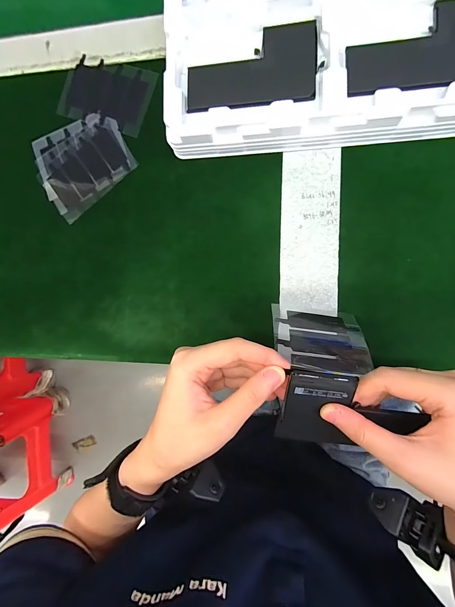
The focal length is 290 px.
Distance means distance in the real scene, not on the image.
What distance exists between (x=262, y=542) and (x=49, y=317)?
0.967 ft

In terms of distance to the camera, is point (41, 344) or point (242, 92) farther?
point (41, 344)

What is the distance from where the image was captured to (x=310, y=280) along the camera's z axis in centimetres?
25.6

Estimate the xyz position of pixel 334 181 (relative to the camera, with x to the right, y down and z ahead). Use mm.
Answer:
(94, -107, 254)

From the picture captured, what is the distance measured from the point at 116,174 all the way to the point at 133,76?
0.323 feet

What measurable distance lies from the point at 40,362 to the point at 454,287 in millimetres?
1227

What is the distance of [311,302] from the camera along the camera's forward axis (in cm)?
25.6

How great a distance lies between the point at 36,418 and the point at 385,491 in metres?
1.108

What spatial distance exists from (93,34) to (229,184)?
20.6 centimetres

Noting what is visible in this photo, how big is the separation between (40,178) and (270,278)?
25.8 cm

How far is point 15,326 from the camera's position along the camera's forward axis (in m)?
0.305

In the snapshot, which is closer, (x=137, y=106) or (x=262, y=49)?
(x=262, y=49)

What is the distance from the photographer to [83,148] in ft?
0.954

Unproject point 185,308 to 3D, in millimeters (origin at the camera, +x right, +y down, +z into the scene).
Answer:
(-40, 4, 274)

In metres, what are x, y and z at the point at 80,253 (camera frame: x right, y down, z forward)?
(-0.151, -0.052, 0.296)

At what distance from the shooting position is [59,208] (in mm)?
295

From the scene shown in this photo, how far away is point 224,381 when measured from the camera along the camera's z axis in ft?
0.742

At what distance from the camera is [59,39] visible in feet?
0.964

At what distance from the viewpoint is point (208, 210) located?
10.75 inches

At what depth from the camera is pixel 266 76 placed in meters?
0.240

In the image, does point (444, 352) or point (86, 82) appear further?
point (86, 82)
